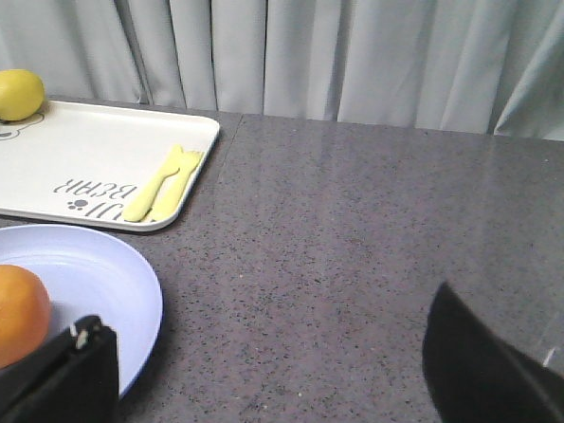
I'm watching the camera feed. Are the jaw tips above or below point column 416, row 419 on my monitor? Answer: The jaw tips appear above point column 416, row 419 in the photo.
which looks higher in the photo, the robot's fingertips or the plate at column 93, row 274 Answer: The plate at column 93, row 274 is higher in the photo.
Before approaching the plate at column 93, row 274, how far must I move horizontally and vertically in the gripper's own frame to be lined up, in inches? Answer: Go 5.6 inches left and 4.4 inches down.
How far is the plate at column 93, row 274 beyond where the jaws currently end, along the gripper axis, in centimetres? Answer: About 25.2 centimetres.
